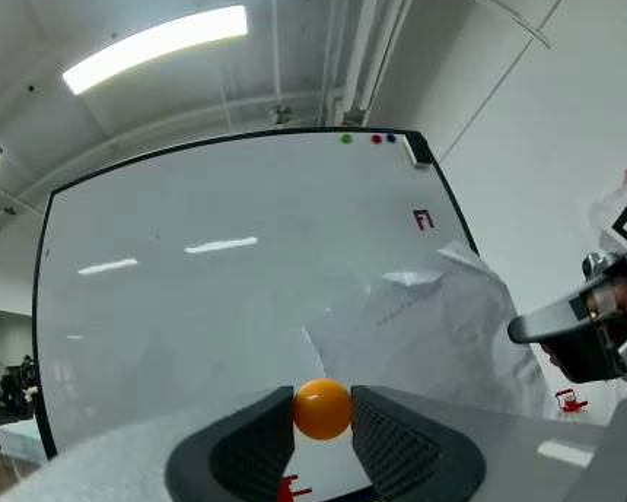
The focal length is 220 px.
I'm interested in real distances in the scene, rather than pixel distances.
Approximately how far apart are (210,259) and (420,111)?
2171 millimetres

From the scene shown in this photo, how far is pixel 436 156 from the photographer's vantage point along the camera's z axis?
65.30 inches

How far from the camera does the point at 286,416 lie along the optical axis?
0.080 metres

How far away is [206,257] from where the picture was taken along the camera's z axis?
0.438m

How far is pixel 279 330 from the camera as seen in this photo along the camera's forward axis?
0.402 meters

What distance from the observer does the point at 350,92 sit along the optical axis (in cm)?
162.2

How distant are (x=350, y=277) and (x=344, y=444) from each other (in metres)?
0.343

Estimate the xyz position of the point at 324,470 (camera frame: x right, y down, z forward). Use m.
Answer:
(0.017, 0.424, 0.304)

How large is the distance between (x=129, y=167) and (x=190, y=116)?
2.076 m

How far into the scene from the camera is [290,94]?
2.064 metres

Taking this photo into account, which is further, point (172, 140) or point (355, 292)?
point (172, 140)

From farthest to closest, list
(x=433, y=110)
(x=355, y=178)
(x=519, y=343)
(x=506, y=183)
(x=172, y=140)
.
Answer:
(x=172, y=140)
(x=433, y=110)
(x=506, y=183)
(x=355, y=178)
(x=519, y=343)

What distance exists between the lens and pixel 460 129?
53.05 inches

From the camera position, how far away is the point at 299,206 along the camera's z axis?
50.9 centimetres

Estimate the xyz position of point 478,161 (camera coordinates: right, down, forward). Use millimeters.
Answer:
(1099, -639, 1240)

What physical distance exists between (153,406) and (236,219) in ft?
1.402

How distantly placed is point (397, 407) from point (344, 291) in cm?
38.1

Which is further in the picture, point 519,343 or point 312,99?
point 312,99

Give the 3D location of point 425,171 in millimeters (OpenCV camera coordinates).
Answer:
(334, -249, 615)

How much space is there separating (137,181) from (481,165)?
1771mm

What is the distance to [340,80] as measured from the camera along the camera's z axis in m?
1.776

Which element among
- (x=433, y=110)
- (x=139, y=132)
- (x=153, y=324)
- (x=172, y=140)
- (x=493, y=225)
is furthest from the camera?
(x=172, y=140)
